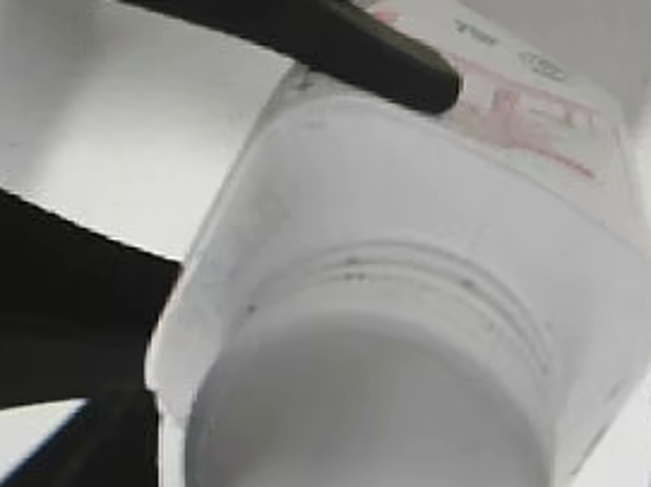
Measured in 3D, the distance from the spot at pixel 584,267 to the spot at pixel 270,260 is 3.8 cm.
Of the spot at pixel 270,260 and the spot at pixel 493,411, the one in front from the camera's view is the spot at pixel 493,411.
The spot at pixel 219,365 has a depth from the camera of 12.6 cm.
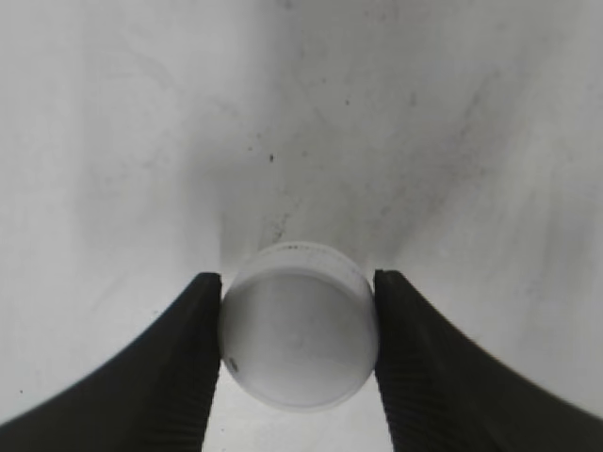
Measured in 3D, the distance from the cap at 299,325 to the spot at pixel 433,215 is 4.9 cm.
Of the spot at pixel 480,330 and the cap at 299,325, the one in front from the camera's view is the cap at 299,325.
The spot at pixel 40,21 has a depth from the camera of 11.9 cm.
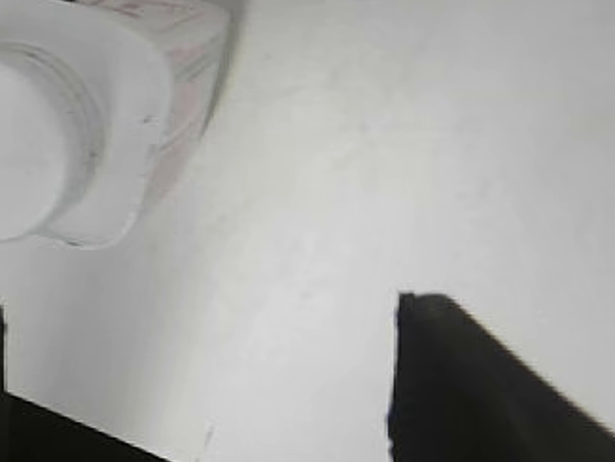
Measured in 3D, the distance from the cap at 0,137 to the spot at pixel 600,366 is 21.4 cm.
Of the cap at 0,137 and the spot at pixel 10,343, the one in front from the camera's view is the cap at 0,137.
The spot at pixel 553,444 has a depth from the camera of 8.7 cm.
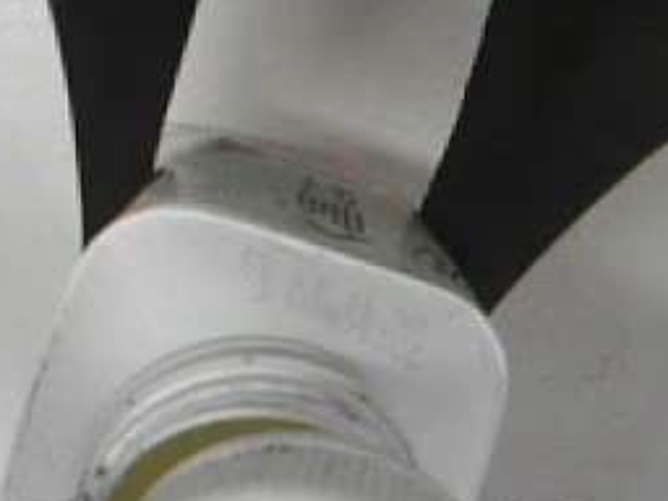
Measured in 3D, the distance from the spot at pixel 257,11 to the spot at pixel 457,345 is 10.7 cm.
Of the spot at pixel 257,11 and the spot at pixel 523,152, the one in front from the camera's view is the spot at pixel 523,152.
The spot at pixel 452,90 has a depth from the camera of 24.7 cm.
